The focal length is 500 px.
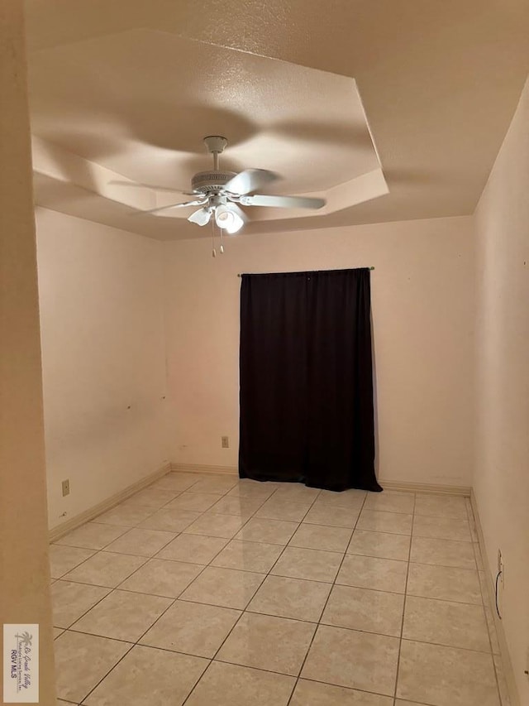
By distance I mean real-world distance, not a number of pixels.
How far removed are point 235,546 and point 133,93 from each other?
2.75 metres

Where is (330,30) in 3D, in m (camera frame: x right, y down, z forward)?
(0.18, -0.89, 1.38)

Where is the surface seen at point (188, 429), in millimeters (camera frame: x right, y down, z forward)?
(-768, 772, 5066)

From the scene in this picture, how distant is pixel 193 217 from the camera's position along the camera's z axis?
317 cm

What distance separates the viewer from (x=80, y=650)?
2.34 metres

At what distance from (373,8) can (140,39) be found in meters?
0.87

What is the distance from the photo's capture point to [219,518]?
3887 millimetres

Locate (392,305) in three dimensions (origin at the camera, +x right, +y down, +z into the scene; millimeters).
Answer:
(1111, -410, 4340)

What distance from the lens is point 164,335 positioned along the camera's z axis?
5.06m

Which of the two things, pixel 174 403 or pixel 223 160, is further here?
pixel 174 403

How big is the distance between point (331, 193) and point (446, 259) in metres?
1.14

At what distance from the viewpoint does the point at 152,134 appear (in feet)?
8.54

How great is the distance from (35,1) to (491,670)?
287cm

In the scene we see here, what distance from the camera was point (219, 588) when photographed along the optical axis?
2.86 m

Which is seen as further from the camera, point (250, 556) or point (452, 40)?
point (250, 556)

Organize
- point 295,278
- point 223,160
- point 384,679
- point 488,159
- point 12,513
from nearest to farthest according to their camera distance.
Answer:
point 12,513, point 384,679, point 488,159, point 223,160, point 295,278

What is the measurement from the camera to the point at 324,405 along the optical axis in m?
4.53

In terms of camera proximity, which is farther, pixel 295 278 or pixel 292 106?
pixel 295 278

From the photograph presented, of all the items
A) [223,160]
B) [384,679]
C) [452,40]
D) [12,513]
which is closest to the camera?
[12,513]

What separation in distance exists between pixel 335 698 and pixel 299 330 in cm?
304

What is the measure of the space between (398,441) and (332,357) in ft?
3.07

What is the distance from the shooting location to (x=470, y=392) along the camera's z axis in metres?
4.17

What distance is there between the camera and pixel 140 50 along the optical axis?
1.82 m
